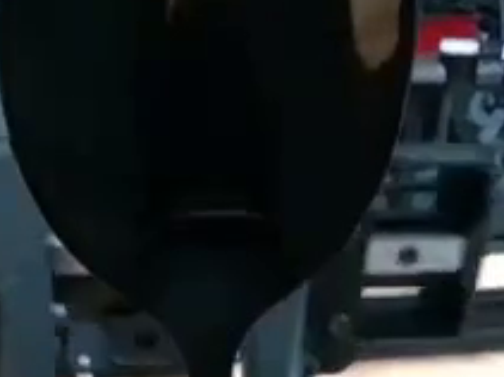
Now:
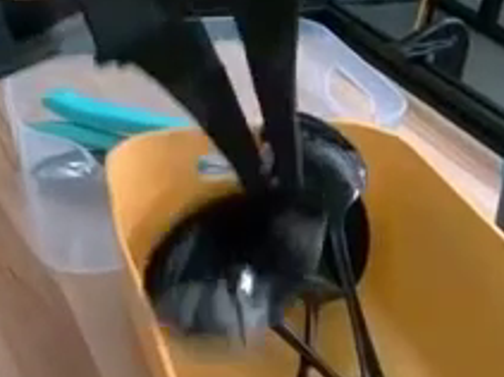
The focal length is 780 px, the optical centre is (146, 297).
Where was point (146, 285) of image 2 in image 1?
out of view
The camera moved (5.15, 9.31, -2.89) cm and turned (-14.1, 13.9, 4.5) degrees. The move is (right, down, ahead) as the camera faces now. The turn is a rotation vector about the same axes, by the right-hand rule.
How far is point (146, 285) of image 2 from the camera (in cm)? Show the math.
Same point in image 1: out of view, so can't triangulate
Depth ≈ 29.2 cm
